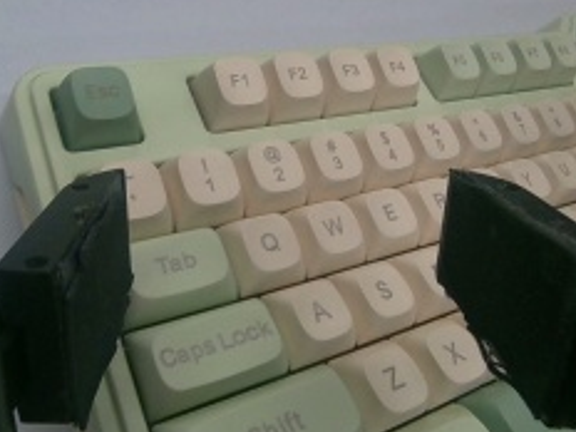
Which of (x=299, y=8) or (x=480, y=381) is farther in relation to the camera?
(x=299, y=8)

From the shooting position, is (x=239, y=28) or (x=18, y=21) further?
(x=239, y=28)

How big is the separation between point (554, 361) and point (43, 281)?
0.220ft

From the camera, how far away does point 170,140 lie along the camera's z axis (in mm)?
137

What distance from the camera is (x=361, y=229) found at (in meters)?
0.144

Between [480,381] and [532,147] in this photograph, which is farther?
[532,147]

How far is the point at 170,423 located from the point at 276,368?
25 millimetres

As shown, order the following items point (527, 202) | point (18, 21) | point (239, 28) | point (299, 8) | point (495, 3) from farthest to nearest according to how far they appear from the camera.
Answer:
point (495, 3), point (299, 8), point (239, 28), point (18, 21), point (527, 202)

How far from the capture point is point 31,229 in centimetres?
7.3

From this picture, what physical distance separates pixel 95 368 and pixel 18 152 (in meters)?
0.079

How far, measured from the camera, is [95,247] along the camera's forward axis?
74mm

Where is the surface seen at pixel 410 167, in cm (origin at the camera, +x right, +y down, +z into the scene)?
(3.4, -1.4, 15.8)

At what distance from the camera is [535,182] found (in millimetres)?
176

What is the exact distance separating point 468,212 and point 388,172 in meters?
0.057

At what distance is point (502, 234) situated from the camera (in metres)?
0.088

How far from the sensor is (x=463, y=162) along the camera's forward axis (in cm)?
17.2

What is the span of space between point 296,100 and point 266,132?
12mm

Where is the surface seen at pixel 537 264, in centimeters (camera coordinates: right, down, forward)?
(3.5, 0.7, 8.0)

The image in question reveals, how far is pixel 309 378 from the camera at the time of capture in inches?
4.52

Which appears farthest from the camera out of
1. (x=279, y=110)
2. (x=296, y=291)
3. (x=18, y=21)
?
(x=18, y=21)

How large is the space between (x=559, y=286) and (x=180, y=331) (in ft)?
0.223

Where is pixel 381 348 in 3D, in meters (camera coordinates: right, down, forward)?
(0.021, 0.030, 0.126)

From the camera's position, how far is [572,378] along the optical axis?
7.5 centimetres
